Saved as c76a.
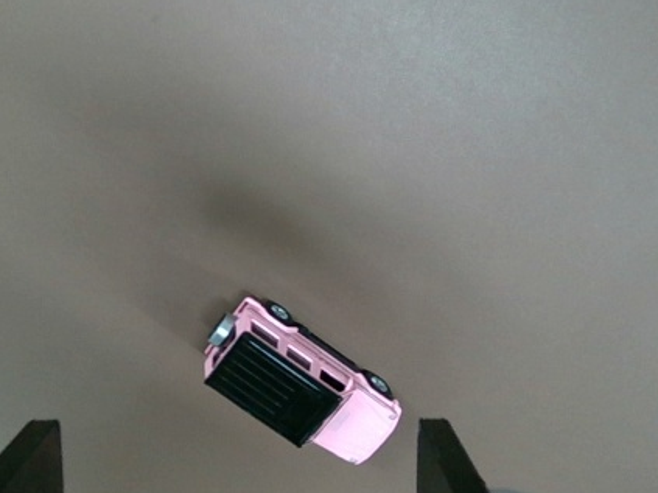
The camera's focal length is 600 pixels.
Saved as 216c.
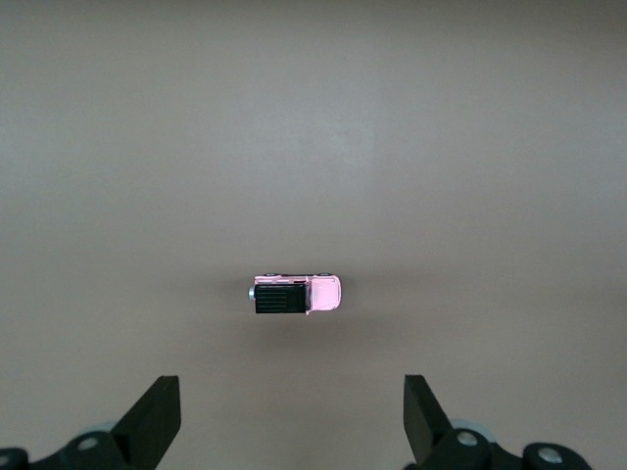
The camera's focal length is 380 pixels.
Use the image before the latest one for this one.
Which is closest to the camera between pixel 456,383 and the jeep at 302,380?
jeep at 302,380
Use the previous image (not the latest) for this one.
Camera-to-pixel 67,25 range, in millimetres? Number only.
337
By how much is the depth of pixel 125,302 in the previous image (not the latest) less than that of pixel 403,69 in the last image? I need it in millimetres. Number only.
149
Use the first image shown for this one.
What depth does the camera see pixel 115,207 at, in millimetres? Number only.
369
